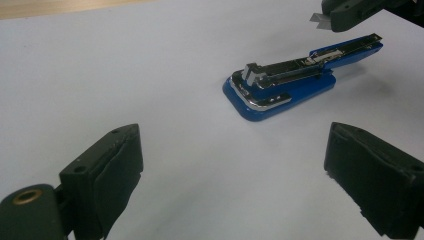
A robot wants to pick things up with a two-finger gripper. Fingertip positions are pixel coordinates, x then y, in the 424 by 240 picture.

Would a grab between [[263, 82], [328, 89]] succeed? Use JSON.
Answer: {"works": false, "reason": "too_narrow"}

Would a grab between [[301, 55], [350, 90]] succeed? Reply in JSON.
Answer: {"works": true}

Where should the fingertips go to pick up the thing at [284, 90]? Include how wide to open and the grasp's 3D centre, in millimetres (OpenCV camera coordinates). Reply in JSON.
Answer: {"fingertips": [[299, 56], [345, 95]], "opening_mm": 75, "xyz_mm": [130, -55, 259]}

